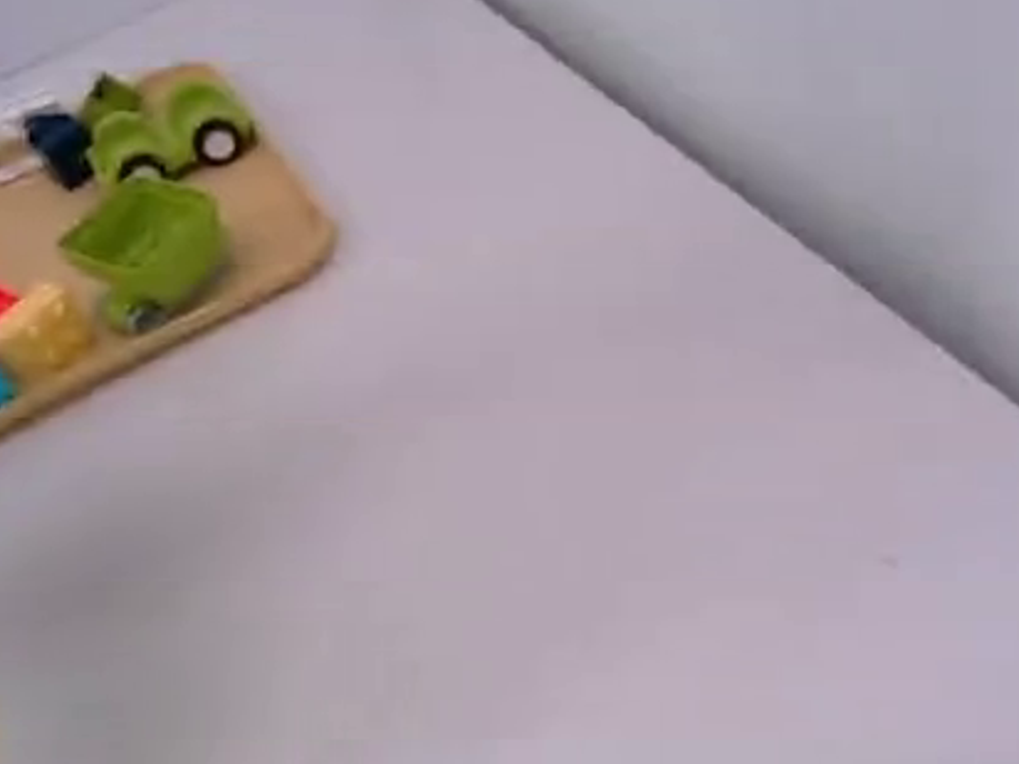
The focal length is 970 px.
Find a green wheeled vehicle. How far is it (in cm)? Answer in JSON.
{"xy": [152, 241], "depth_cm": 51.7}
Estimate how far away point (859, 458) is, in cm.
38.1
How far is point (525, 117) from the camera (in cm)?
56.2
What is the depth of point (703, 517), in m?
0.38
